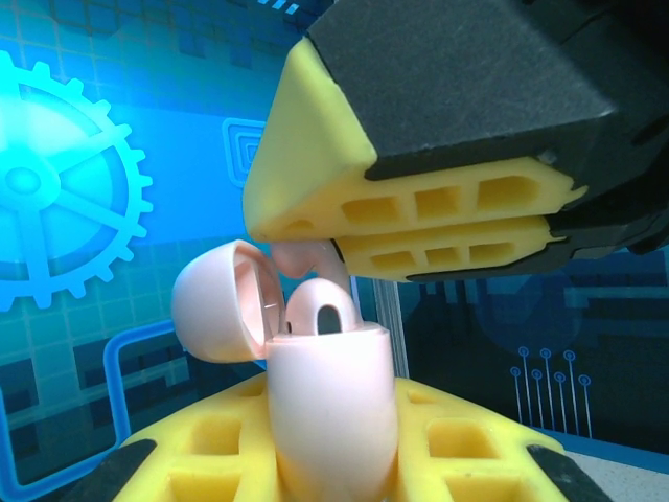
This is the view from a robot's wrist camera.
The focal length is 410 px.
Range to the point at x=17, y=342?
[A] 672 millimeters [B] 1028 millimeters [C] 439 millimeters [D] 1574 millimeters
[C] 439 millimeters

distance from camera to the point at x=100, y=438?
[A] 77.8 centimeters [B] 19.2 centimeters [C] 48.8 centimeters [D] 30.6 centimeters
[C] 48.8 centimeters

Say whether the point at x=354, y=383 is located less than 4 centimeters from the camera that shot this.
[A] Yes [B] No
[B] No

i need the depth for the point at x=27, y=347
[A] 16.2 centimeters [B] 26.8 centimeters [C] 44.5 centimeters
[C] 44.5 centimeters

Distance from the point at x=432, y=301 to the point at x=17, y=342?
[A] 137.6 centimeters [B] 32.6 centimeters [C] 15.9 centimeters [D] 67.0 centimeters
[D] 67.0 centimeters

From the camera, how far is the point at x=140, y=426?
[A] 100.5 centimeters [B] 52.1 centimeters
[B] 52.1 centimeters

